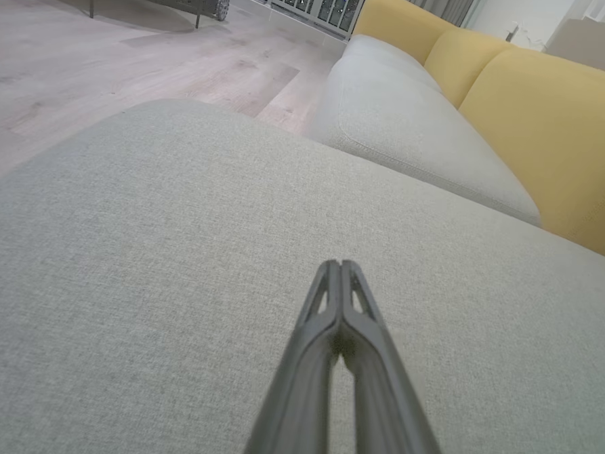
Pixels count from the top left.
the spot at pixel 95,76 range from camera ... 1.26 metres.
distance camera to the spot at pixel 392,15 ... 2.54 metres.
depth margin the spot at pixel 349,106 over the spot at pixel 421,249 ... 0.47 metres.
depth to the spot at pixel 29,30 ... 1.39 metres.
